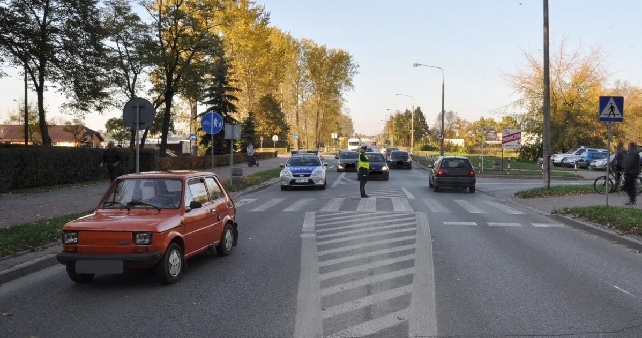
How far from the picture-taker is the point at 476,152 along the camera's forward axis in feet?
241

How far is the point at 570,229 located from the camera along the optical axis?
11.5 metres

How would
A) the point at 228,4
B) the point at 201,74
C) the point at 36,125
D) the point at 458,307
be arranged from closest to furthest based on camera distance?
the point at 458,307
the point at 201,74
the point at 228,4
the point at 36,125

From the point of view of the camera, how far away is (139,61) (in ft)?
108

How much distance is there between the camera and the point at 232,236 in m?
8.55

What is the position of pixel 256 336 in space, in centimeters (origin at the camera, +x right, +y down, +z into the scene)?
(-56, 145, 457)

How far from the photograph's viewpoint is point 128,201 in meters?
6.99

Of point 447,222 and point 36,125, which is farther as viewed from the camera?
point 36,125

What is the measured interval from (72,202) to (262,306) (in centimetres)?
1189

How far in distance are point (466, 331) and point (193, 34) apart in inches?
1223

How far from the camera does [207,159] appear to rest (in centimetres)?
3756

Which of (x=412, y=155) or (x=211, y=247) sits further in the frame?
(x=412, y=155)

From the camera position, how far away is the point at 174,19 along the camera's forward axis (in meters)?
32.0

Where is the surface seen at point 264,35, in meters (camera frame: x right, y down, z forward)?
(-5.03, -11.99, 47.47)

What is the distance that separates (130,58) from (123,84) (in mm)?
1668

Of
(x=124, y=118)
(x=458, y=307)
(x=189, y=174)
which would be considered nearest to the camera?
(x=458, y=307)

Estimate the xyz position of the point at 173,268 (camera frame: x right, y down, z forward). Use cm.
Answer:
(-181, 123, 650)

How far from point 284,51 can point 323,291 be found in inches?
1978

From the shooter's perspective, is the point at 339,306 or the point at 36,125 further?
the point at 36,125

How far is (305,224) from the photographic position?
38.5 feet

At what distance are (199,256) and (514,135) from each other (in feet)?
85.8

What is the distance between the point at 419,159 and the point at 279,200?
38691 millimetres

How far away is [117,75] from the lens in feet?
104
